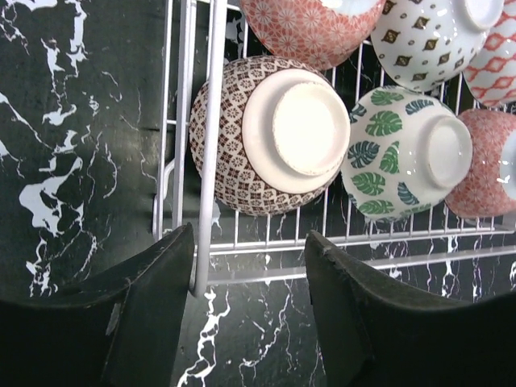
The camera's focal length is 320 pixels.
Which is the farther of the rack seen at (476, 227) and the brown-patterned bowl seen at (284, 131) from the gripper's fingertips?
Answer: rack
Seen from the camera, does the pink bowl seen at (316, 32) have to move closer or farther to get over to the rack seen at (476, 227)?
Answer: farther
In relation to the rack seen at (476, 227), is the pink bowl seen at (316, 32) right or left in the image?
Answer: left
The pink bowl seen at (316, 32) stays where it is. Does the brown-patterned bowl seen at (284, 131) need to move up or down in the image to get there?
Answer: up
